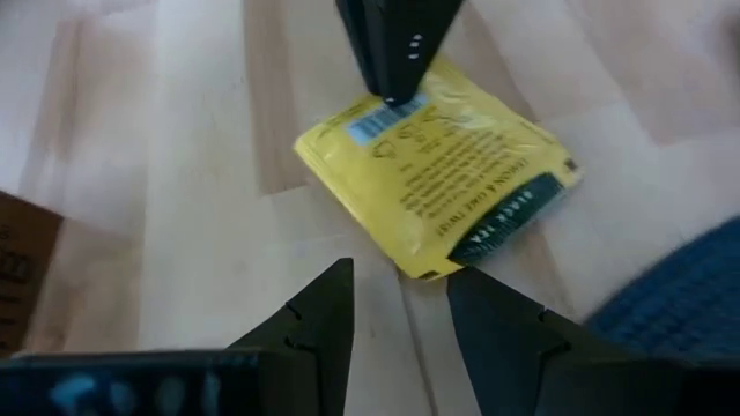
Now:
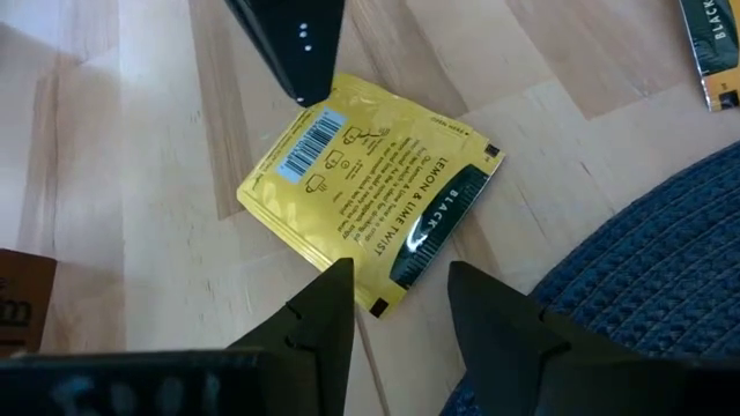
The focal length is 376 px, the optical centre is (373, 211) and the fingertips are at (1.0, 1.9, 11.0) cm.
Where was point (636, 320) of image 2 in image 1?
[706, 349]
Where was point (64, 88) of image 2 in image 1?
[88, 35]
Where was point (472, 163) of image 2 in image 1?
[550, 171]
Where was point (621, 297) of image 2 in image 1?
[692, 324]
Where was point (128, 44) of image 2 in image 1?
[167, 4]
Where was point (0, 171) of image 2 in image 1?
[1, 114]
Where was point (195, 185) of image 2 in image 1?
[233, 153]
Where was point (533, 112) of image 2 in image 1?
[604, 132]
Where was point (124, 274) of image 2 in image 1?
[144, 239]
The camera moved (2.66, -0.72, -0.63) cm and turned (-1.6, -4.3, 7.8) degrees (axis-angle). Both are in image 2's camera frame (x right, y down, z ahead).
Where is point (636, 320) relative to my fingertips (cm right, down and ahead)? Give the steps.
Match in image 1: (706, 349)
Lens distortion: small
Corrected for the turn = (706, 349) rotated by (1.6, 4.3, -7.8) degrees = (773, 296)
Shift in x = 773 − 636 = 137 px
Pixels from centre = 773 − 373 = 400 px
Depth = (focal length × move right − pixels from centre × move ahead) ÷ shift = (376 × 2.66 − 400 × (-0.63)) ÷ 137 = (1000.16 − (-252)) ÷ 137 = 1252.16 ÷ 137 = 9.1 cm
Right of the camera = (x − centre x) × depth ÷ focal length = (636 − 373) × 9.1 ÷ 376 = 6.4 cm
Down from the camera = (y − centre y) × depth ÷ focal length = (320 − 211) × 9.1 ÷ 376 = 2.6 cm
From the fingertips = (right, down, depth) − fingertips = (6.4, 2.6, 9.1) − (1.0, 1.9, 11.0) = (5.4, 0.7, -1.9) cm
Is that point where the fingertips would close? no
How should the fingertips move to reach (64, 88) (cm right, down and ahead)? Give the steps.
Match in image 1: (88, 35)
Lens distortion: small
Corrected for the turn = (88, 35) rotated by (1.6, 4.3, -7.8) degrees = (107, 69)
Shift in x = 107 − 64 = 43 px
Pixels from centre = 107 − 373 = -266 px
Depth = (focal length × move right − pixels from centre × move ahead) ÷ shift = (376 × 2.66 − (-266) × (-0.63)) ÷ 43 = (1000.16 − 167.58) ÷ 43 = 832.58 ÷ 43 = 19.4 cm
Right of the camera ≈ -16.2 cm
Down from the camera ≈ -6.4 cm
From the fingertips = (right, down, depth) − fingertips = (-16.2, -6.4, 19.4) − (1.0, 1.9, 11.0) = (-17.2, -8.3, 8.4) cm
Is that point where the fingertips would close? no
